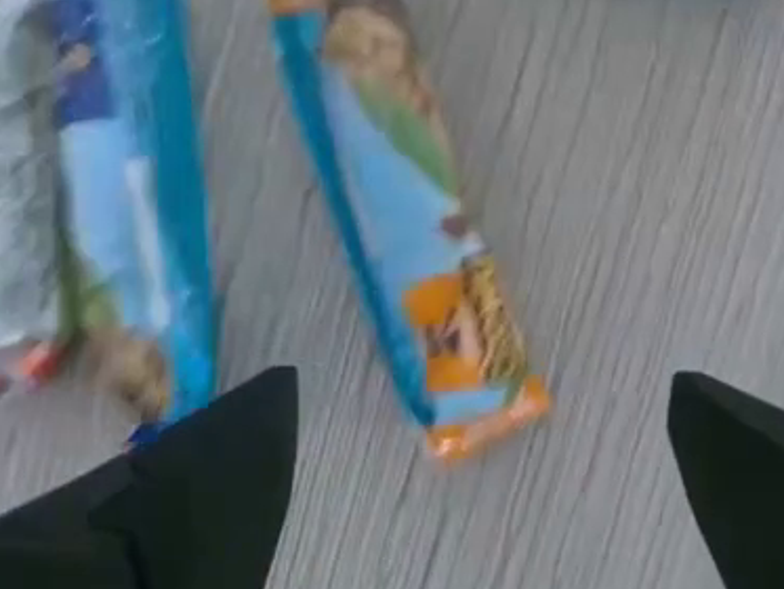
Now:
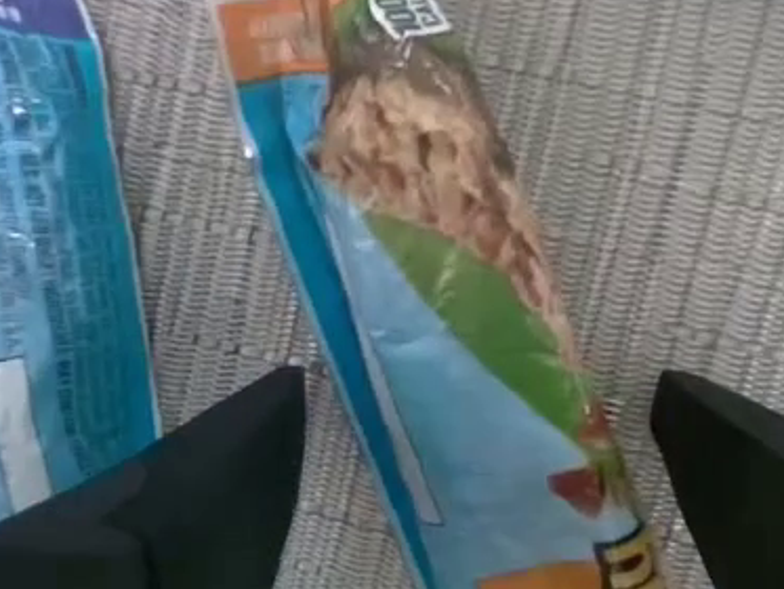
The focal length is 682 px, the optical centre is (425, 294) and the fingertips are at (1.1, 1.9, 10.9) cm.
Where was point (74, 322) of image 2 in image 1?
[170, 146]
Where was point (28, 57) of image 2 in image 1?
out of view
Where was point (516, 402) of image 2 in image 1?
[423, 180]
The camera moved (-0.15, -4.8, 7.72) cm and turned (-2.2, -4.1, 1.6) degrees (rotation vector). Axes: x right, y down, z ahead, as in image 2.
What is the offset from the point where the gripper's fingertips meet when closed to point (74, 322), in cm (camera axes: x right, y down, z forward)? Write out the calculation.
Same point in image 1: (170, 146)
Lens distortion: small
Without the rotation = (170, 146) rotated by (2.2, 4.1, -1.6) degrees = (218, 129)
Disparity in y = 129 - 322 = -193 px
Pixels from centre = 129 - 294 = -165 px
Depth = (focal length * move down - pixels from centre * move ahead) / disparity = (682 * (-4.8) - (-165) * 7.72) / (-193) = (-3273.6 - (-1273.8)) / (-193) = -1999.8 / (-193) = 10.4 cm
Right of the camera = (x - centre x) * depth / focal length = (74 - 425) * 10.4 / 682 = -5.4 cm
Down from the camera = (y - centre y) * depth / focal length = (322 - 294) * 10.4 / 682 = 0.4 cm
From the fingertips = (right, down, depth) - fingertips = (-5.4, 0.4, 10.4) - (1.1, 1.9, 10.9) = (-6.5, -1.5, -0.5) cm
Between the fingers? no
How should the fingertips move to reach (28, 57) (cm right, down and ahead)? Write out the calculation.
Same point in image 1: out of view, so can't triangulate
Depth by eye ≈ 10.2 cm
Right of the camera = (x - centre x) * depth / focal length = (28 - 425) * 10.2 / 682 = -5.9 cm
Down from the camera = (y - centre y) * depth / focal length = (57 - 294) * 10.2 / 682 = -3.5 cm
From the fingertips = (right, down, depth) - fingertips = (-5.9, -3.5, 10.2) - (1.1, 1.9, 10.9) = (-7.0, -5.4, -0.7) cm
Between the fingers? no
